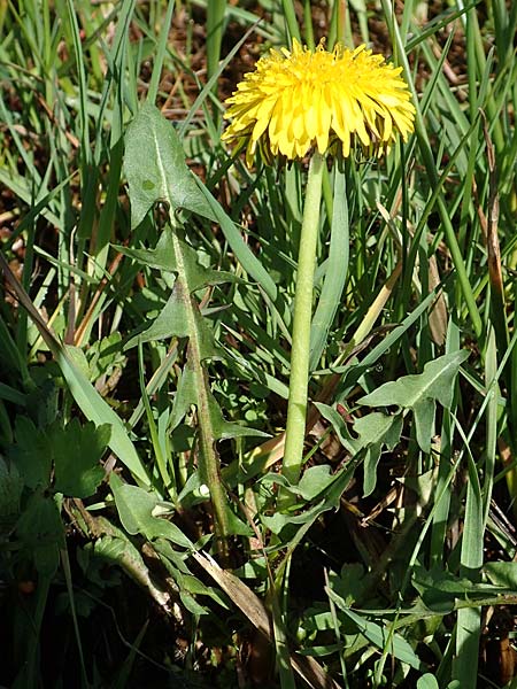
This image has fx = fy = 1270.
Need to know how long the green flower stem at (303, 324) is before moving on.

71 millimeters

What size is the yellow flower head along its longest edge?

37 millimeters

